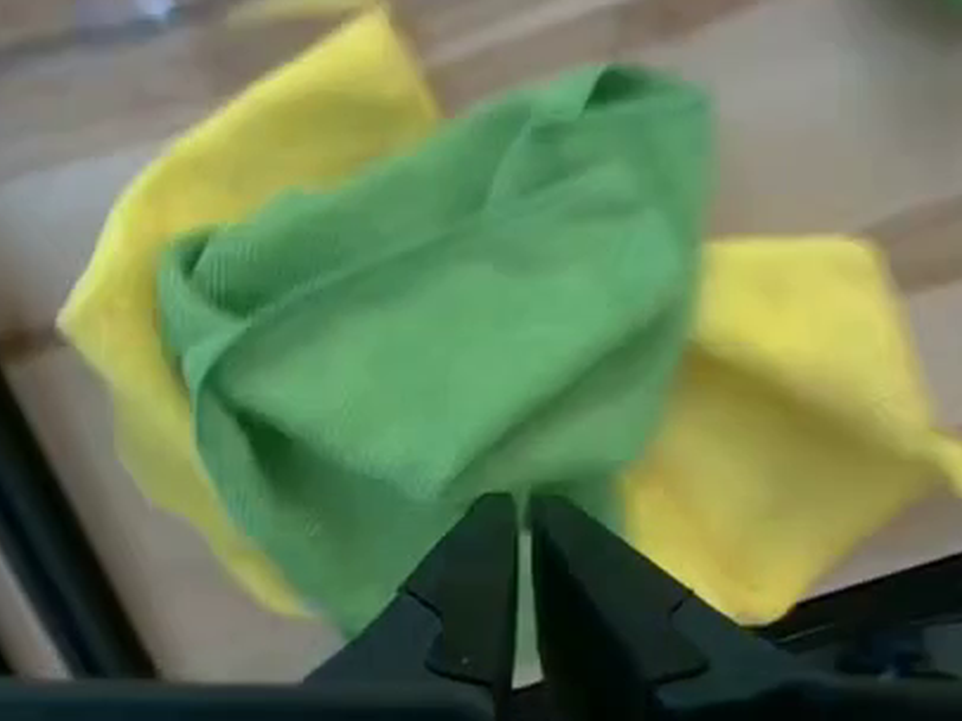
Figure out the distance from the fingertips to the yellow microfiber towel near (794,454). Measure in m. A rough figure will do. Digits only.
0.18
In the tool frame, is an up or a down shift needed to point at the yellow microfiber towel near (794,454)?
down
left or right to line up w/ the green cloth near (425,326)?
left
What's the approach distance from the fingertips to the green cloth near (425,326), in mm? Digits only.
99
